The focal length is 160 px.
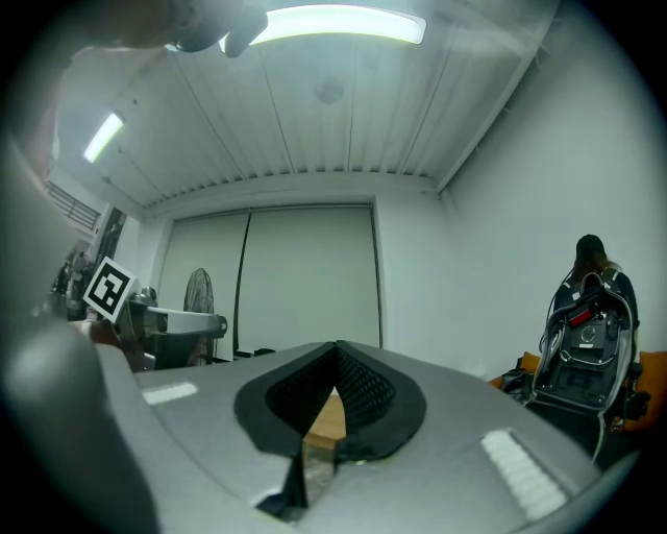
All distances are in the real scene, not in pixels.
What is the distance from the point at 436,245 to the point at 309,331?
1771 mm

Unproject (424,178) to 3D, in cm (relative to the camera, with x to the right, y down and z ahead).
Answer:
(123.8, -118.2, 185.3)

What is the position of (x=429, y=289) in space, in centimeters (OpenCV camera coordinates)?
(101.5, 27.4, 152.8)

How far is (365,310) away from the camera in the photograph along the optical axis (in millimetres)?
1689

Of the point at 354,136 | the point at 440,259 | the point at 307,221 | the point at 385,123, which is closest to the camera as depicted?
the point at 385,123

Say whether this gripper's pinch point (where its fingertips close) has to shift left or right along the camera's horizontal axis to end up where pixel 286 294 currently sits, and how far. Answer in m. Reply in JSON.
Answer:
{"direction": "left", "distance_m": 0.569}

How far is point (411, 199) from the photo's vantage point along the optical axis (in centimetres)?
187.0

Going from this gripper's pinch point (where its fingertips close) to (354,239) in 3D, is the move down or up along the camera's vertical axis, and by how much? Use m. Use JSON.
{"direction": "up", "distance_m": 0.361}

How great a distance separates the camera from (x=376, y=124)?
124.4 cm

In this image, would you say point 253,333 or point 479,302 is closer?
point 479,302

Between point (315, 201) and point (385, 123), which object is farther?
point (315, 201)

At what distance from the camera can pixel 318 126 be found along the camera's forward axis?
1284 millimetres

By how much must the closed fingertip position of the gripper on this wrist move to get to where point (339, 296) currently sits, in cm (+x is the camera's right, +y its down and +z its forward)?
(5.0, 31.6, 163.6)

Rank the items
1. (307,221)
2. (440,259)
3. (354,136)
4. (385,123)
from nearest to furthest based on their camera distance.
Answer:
(385,123)
(354,136)
(440,259)
(307,221)

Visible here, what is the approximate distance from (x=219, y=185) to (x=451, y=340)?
3.714 m

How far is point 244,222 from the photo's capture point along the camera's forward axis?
6.802 feet

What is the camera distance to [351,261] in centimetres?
185.8

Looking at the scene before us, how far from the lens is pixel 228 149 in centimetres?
139.7

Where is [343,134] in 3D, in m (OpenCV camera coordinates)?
(0.083, -1.366, 1.373)

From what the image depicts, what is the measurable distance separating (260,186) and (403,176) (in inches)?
77.31

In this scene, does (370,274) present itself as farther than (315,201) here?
No

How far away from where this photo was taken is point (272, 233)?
6.575 ft

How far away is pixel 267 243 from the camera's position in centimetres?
196.4

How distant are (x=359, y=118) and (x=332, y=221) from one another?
1220 mm

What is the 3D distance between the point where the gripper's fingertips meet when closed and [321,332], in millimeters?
1686

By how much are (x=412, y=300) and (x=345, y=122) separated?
193.0 centimetres

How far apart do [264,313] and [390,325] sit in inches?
55.31
